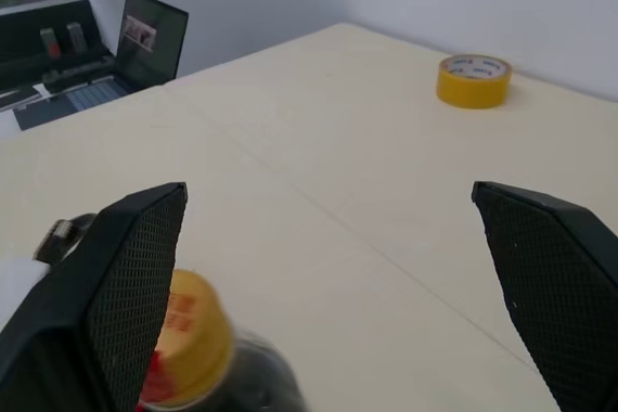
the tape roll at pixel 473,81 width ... 87 millimetres.
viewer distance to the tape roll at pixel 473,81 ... 538 millimetres.
